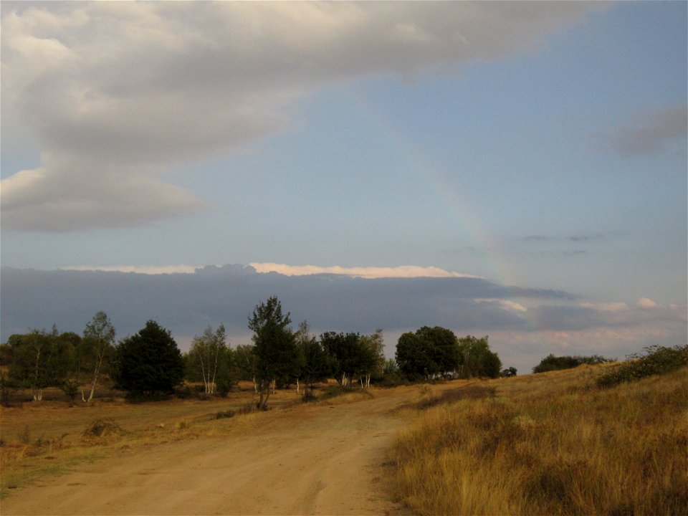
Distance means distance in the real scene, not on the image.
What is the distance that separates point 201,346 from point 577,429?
6683 cm

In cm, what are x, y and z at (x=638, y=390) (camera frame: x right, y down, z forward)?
(1031, 462, 1897)

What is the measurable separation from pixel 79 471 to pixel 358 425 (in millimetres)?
13733

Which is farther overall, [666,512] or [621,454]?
[621,454]

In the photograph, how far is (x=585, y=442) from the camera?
10117 millimetres

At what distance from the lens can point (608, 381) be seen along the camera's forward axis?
2612 centimetres

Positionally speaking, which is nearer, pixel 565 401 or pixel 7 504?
pixel 7 504

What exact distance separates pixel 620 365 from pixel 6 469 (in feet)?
101

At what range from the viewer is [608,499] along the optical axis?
24.3 feet

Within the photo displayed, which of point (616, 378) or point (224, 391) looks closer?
point (616, 378)

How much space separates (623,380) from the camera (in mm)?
25750

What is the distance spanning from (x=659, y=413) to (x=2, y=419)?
1808 inches

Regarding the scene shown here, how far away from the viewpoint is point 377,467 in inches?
488

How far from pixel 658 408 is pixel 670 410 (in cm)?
42

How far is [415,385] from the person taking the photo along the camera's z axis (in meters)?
70.6

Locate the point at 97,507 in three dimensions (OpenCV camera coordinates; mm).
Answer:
(-4104, 4151, 9047)

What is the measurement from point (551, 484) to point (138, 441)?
14.9 metres

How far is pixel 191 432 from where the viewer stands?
856 inches

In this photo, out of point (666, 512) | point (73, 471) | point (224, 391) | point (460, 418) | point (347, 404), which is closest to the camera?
point (666, 512)

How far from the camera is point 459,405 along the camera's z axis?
73.6 ft

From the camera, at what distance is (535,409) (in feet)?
51.9

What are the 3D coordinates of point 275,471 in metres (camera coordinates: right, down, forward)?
(-1.52, 4.72, 12.02)

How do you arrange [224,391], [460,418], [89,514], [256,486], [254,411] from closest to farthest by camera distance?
[89,514] < [256,486] < [460,418] < [254,411] < [224,391]
